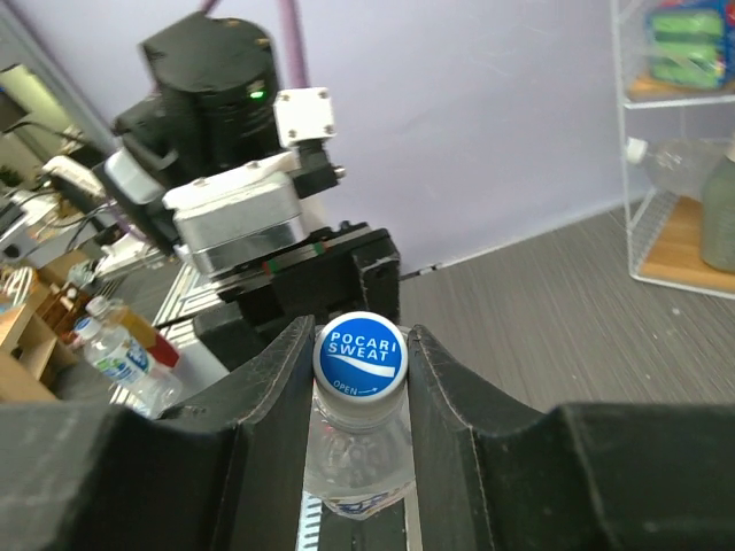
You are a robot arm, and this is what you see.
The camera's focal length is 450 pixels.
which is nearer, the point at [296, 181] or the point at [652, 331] the point at [296, 181]
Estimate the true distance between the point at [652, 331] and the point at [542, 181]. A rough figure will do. 31 centimeters
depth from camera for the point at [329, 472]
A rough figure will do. 17 centimeters
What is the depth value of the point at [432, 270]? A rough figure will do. 77 centimeters
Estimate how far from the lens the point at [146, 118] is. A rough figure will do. 28 centimeters
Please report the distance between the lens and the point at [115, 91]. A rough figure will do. 64 centimeters
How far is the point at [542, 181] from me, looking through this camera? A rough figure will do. 73 centimeters
